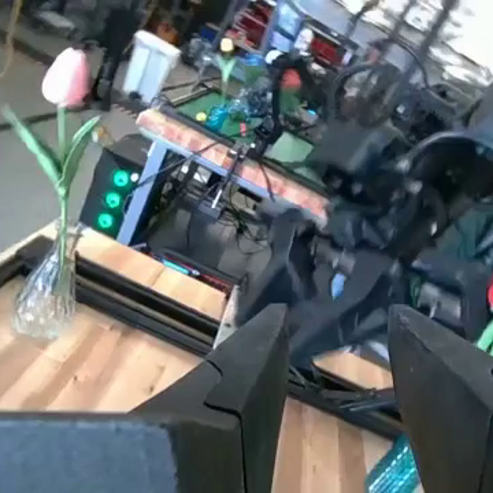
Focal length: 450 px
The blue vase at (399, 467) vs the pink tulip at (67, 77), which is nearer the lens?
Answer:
the pink tulip
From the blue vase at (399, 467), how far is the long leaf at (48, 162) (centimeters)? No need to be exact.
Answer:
approx. 53 centimetres
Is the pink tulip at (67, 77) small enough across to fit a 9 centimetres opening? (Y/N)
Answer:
Y
